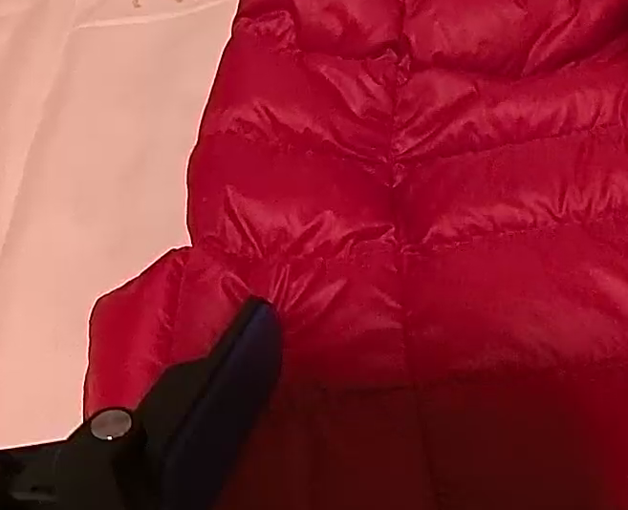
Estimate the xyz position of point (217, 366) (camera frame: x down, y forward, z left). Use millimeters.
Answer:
(19, 98, 17)

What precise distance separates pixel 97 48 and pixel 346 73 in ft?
0.556

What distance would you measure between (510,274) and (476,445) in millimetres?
37

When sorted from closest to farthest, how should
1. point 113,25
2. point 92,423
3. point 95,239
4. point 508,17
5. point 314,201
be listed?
point 92,423 → point 314,201 → point 508,17 → point 95,239 → point 113,25

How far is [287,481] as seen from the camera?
0.332 ft

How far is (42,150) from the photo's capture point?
0.239 metres

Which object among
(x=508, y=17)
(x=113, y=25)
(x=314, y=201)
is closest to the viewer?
(x=314, y=201)

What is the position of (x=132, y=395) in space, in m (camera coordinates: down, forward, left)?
(0.031, 0.122, 0.040)

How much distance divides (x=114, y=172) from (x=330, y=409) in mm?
158

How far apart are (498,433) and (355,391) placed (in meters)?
0.027

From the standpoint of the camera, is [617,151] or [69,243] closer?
[617,151]

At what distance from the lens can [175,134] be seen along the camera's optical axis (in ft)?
0.768

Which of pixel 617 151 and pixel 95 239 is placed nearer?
pixel 617 151

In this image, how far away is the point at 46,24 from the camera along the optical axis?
0.935 ft

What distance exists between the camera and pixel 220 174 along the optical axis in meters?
0.139

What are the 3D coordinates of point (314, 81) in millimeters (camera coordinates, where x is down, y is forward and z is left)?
(-47, 156, 1)

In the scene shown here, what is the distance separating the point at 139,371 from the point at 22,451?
4.0 cm

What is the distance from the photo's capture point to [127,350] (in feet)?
0.420

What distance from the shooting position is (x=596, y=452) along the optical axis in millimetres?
91

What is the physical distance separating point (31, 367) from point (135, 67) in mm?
143

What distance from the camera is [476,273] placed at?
4.65 inches

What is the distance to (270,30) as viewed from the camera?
16.6 cm
